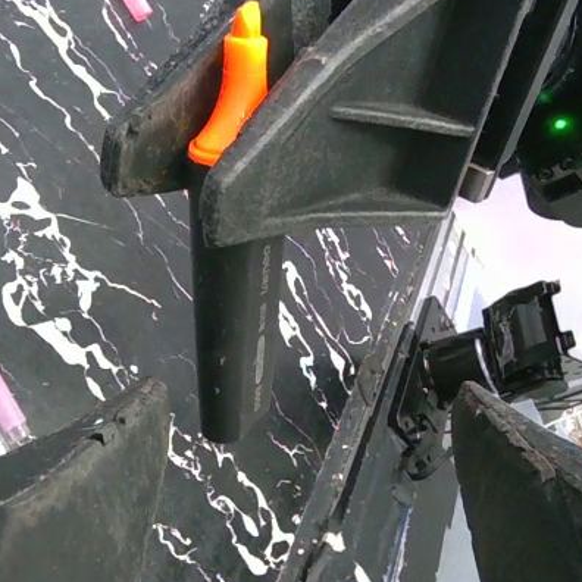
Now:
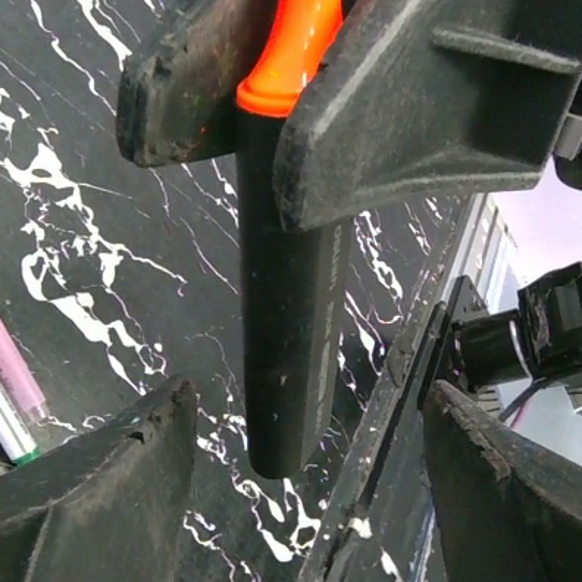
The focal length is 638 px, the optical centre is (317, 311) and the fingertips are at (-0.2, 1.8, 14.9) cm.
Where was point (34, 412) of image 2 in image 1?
[15, 431]
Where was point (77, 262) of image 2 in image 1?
[55, 289]
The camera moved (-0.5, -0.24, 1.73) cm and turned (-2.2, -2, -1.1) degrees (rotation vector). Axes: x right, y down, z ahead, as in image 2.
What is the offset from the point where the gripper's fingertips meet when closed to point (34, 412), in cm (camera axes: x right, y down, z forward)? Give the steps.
In image 1: (15, 431)
Lens distortion: small
With the camera's turn undone = (15, 431) rotated by (2.2, 2, 1.1) degrees = (42, 399)
Disparity in y = 399 − 412 = -13 px
Pixels from centre = 399 − 311 = 88 px
Depth = (focal length × move down − pixels from centre × move ahead) ÷ disparity = (638 × (-0.24) − 88 × 1.73) ÷ (-13) = (-153.12 − 152.24) ÷ (-13) = -305.36 ÷ (-13) = 23.5 cm
Right of the camera = (x − centre x) × depth ÷ focal length = (34 − 317) × 23.5 ÷ 638 = -10.4 cm
Down from the camera = (y − centre y) × depth ÷ focal length = (412 − 311) × 23.5 ÷ 638 = 3.7 cm
Offset = (right, down, depth) − fingertips = (-10.4, 3.7, 23.5) − (-0.2, 1.8, 14.9) = (-10.2, 1.9, 8.6) cm
Between the fingers? no
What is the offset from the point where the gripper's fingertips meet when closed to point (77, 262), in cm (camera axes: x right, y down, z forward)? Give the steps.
In image 1: (55, 289)
Lens distortion: small
With the camera's turn undone = (55, 289) rotated by (2.2, 2, 1.1) degrees = (81, 260)
Disparity in x = 81 − 77 = 4 px, too small to triangulate
Estimated depth ≈ 28.3 cm
Right of the camera = (x − centre x) × depth ÷ focal length = (77 − 317) × 28.3 ÷ 638 = -10.6 cm
Down from the camera = (y − centre y) × depth ÷ focal length = (262 − 311) × 28.3 ÷ 638 = -2.2 cm
Offset = (right, down, depth) − fingertips = (-10.6, -2.2, 28.3) − (-0.2, 1.8, 14.9) = (-10.4, -4.0, 13.4) cm
Between the fingers? no
